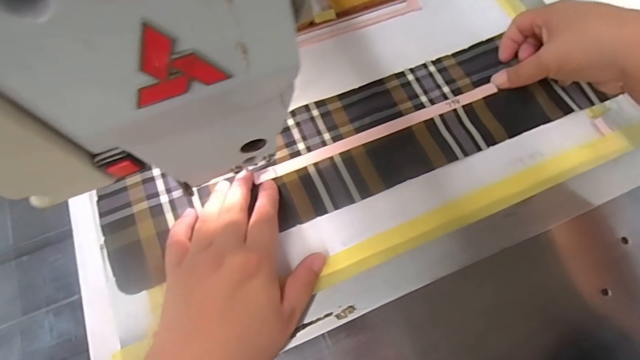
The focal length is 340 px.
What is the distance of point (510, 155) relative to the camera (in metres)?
0.336

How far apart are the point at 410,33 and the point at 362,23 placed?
56 mm

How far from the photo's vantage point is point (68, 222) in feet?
1.022

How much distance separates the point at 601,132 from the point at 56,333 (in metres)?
0.538

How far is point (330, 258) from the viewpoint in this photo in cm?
30.2

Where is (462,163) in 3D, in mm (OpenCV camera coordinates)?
(139, -16, 333)

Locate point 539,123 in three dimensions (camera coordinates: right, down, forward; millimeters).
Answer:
(228, -58, 352)

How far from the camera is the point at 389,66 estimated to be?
373 millimetres

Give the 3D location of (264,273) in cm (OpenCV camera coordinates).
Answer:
(-4.3, 7.2, 26.3)

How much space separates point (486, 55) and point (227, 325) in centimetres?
37.3

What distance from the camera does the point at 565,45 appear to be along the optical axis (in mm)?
296

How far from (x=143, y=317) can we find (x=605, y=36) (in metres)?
0.445

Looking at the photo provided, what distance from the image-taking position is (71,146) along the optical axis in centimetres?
15.7

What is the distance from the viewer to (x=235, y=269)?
0.258 metres

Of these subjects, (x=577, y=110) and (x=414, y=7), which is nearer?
(x=577, y=110)

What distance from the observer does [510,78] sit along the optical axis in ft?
1.135

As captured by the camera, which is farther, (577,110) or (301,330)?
(577,110)

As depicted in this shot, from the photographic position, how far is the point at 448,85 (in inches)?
14.26

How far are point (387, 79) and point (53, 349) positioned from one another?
39.2 centimetres

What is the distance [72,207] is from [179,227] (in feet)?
0.373

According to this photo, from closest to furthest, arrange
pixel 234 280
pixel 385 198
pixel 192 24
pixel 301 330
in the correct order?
pixel 192 24
pixel 234 280
pixel 301 330
pixel 385 198

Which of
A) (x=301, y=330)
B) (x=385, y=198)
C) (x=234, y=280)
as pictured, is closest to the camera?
(x=234, y=280)

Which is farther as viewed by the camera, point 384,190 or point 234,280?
point 384,190
